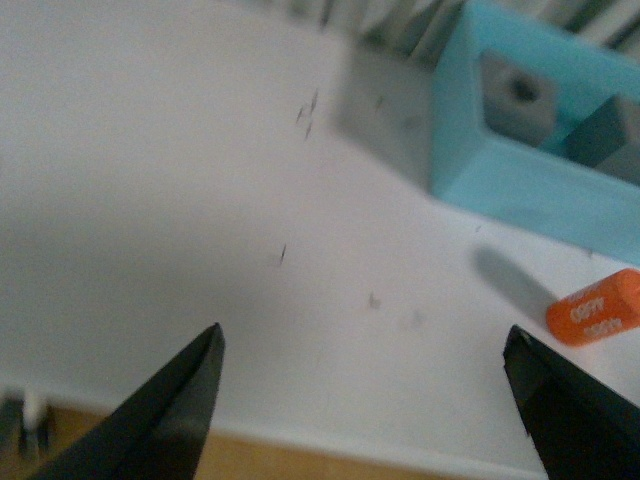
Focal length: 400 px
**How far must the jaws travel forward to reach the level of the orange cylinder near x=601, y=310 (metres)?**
0.182

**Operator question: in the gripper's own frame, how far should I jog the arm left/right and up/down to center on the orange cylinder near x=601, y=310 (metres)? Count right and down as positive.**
(0.228, 0.143)

